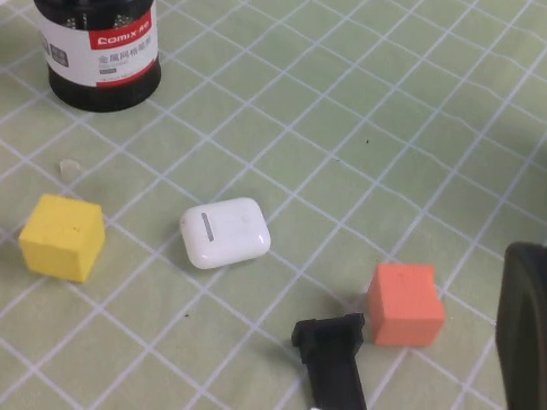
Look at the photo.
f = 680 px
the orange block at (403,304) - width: 5 centimeters
